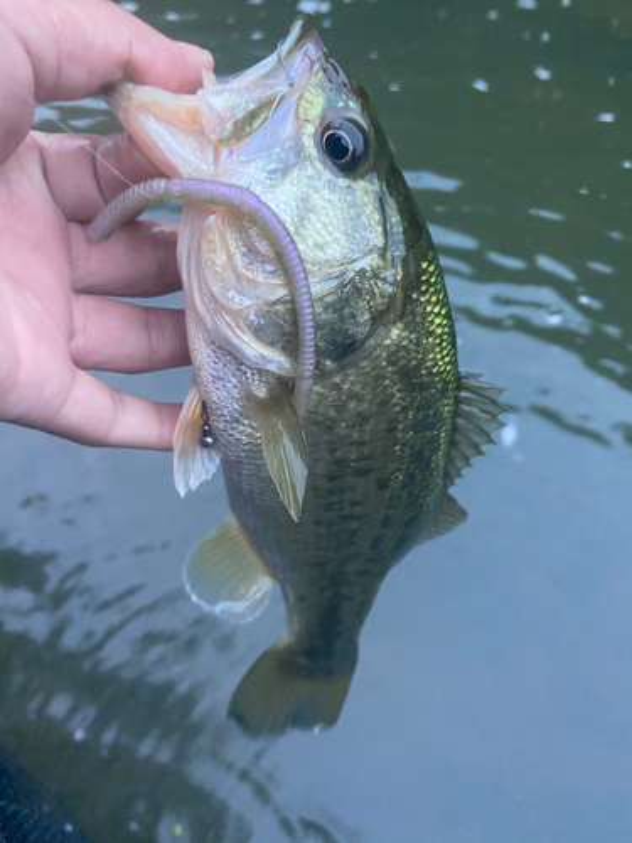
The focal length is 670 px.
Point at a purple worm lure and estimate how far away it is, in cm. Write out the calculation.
Location: (253, 213)
Edge pixels: (149, 181), (314, 321)
Size in pixels = √((314 - 149)² + (321 - 181)²) = 216 px
Real size ≈ 5.2 cm
Distance from the camera = focal length · real size / size in pixels = 670 · 5.2 / 216 = 16.1 cm
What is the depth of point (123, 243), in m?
0.217
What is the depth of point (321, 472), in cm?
20.5
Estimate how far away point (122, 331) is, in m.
0.225
